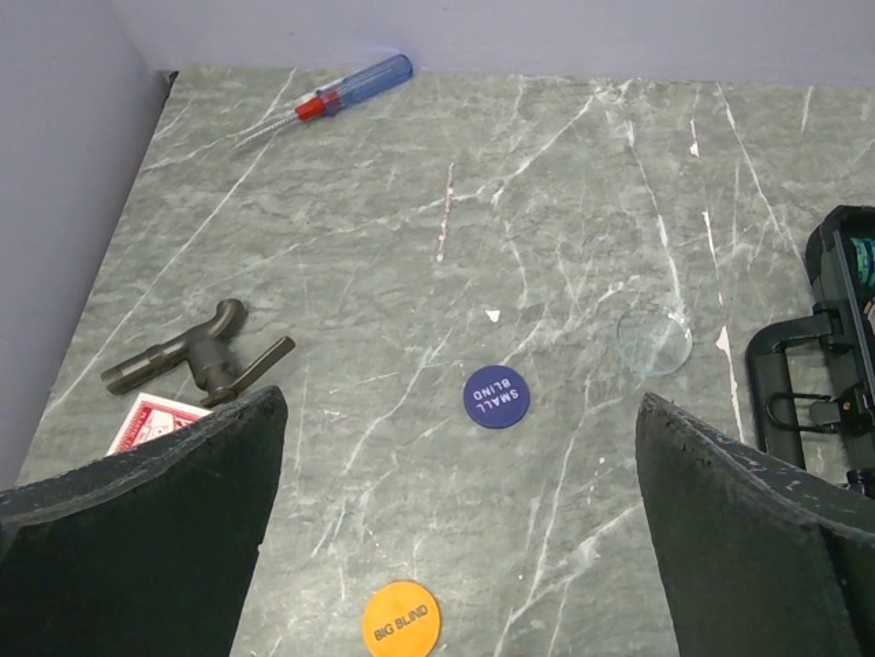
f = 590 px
[request] Could you work out how far sideways the hand must move to line up with the orange BIG BLIND button? Measure in inches. Answer in JSON. Positive means right.
[reply] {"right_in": -1.7}
[request] Depth estimate for the orange BIG BLIND button, please. Measure in inches. Answer in JSON.
[reply] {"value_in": 14.4}
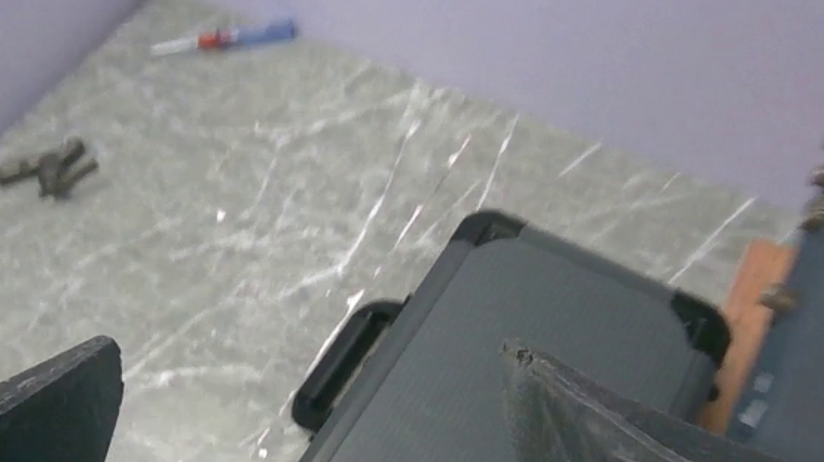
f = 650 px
[request] Could you work out how far sideways the hand must move to line up with the black handle? Measure in inches. Answer in JSON. Positive means right.
[reply] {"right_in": 1.5}
[request] Depth estimate for the round ribbed latch at <821, 205>, please. Measure in inches. Answer in JSON.
[reply] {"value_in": 10.2}
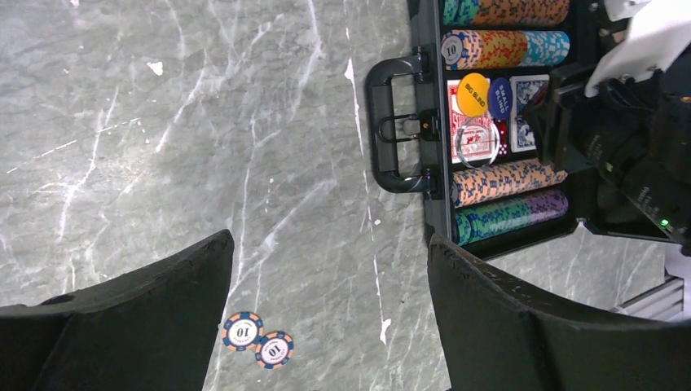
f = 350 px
[request] Could you work out how far sideways the hand must move to line up with the case handle? Measure in inches. Answer in JSON. Use signs: + is right.
[reply] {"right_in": 2.0}
[request] Depth estimate for the case handle, please. Measure in inches. Answer in JSON.
[reply] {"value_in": 13.7}
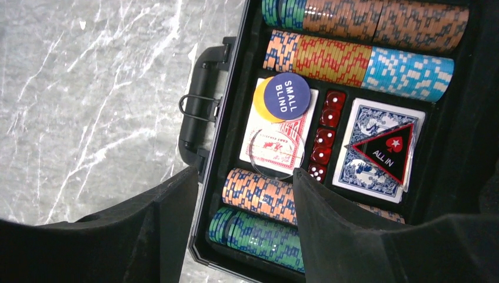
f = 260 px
[request] Could you work out how far sideways the hand must move to line up with the black handle at <212, 62>? Measure in inches. Answer in JSON. Count right as positive.
[reply] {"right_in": -1.6}
[request] Depth estimate for the black handle at <212, 62>, please. Measure in inches. Answer in JSON.
[reply] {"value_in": 11.2}
